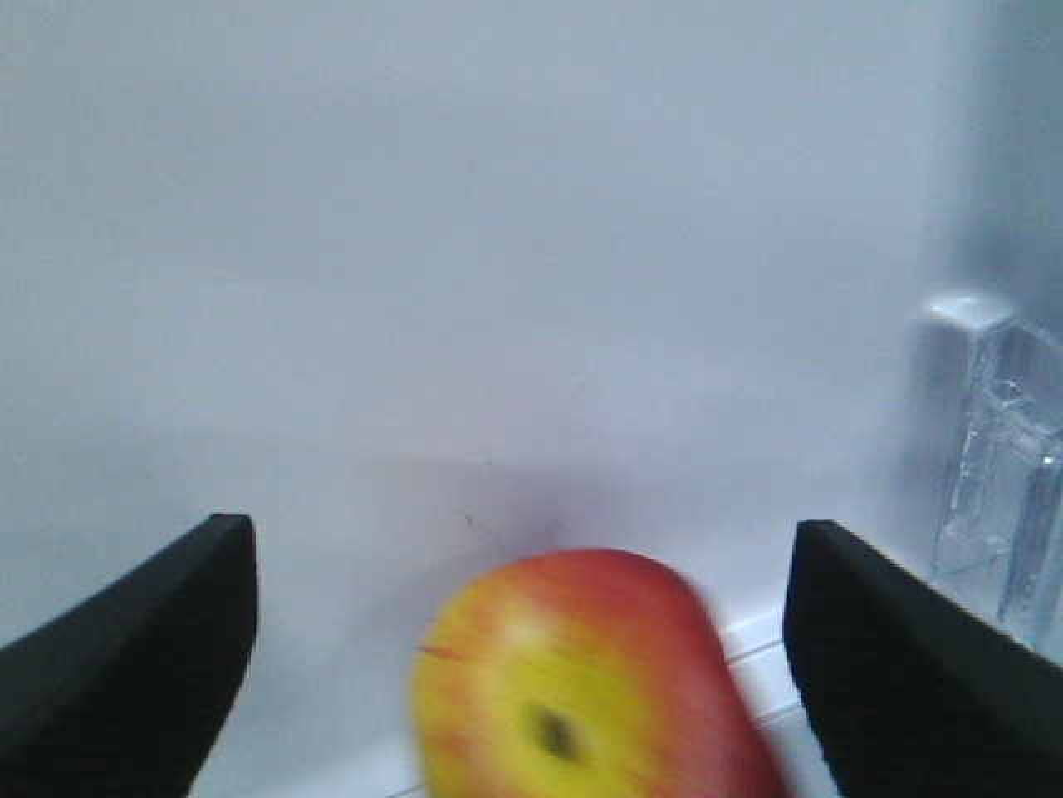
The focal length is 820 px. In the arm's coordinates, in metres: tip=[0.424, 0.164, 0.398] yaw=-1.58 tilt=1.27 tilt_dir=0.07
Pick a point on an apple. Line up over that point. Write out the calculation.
Apple: pixel (573, 677)
Spot straight below the gripper: (599, 757)
Offset right in the picture ≈ -0.004 m
Offset up in the picture ≈ 0.013 m
Picture right, in the arm's axes = (cos(yaw), sin(yaw)) = (cos(-1.58), sin(-1.58)) = (-0.009, -1.000)
Picture up, in the arm's axes = (-sin(yaw), cos(yaw)) = (1.000, -0.009)
Move = offset right × picture right + offset up × picture up = -0.004 × (-0.009, -1.000) + 0.013 × (1.000, -0.009) = (0.013, 0.004) m
Target = tip + move = (0.424, 0.164) + (0.013, 0.004) = (0.437, 0.168) m
Length of the move = √(0.013² + 0.004²) = 0.014 m
Lined up before the move (within 0.02 m)? 0.014 < 0.02, so yes
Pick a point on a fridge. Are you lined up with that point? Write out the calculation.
Fridge: pixel (444, 290)
Spot straight below the gripper: (599, 757)
Offset right in the picture ≈ -0.021 m
Offset up in the picture ≈ 0.076 m
Picture right, in the arm's axes = (cos(yaw), sin(yaw)) = (cos(-1.58), sin(-1.58)) = (-0.009, -1.000)
Picture up, in the arm's axes = (-sin(yaw), cos(yaw)) = (1.000, -0.009)
Move = offset right × picture right + offset up × picture up = -0.021 × (-0.009, -1.000) + 0.076 × (1.000, -0.009) = (0.076, 0.020) m
Target = tip + move = (0.424, 0.164) + (0.076, 0.020) = (0.500, 0.184) m
Length of the move = √(0.076² + 0.020²) = 0.079 m
Lined up (within 0.02 m)? 0.079 ≥ 0.02, so no
